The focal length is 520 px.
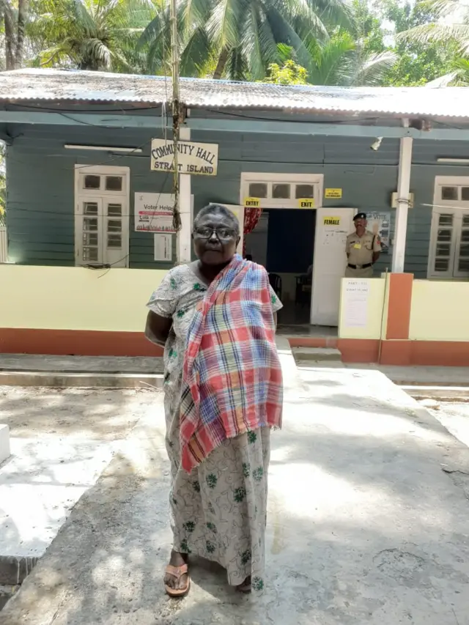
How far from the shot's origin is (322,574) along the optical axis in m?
2.21

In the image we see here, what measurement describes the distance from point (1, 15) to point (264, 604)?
18.0 meters

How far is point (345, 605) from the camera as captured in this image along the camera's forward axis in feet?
6.66

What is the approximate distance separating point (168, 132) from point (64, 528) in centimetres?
549

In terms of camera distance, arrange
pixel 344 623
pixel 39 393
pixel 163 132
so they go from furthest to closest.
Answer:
pixel 163 132
pixel 39 393
pixel 344 623

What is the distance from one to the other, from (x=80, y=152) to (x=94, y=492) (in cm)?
673

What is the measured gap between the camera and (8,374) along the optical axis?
6246 millimetres

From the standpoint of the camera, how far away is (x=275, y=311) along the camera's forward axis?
215 centimetres

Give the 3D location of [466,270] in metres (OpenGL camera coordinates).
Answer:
(3.92, 0.71, -8.72)

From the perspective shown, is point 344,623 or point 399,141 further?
point 399,141

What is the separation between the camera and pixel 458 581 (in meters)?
2.21

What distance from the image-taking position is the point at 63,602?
2008 mm

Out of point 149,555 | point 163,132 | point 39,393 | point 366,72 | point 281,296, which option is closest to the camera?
point 149,555

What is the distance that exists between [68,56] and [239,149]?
40.8 ft

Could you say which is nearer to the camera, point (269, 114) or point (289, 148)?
point (269, 114)

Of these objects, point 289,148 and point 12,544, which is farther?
point 289,148

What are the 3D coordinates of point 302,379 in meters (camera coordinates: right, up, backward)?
(0.73, -0.72, -5.53)

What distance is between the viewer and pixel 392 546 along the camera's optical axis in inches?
95.6

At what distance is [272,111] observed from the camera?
19.7ft

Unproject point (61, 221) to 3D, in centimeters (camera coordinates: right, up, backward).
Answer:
(-285, 150, -852)

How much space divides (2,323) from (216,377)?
20.2 feet

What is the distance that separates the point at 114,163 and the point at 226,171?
181 centimetres

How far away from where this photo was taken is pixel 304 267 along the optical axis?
12.2 m
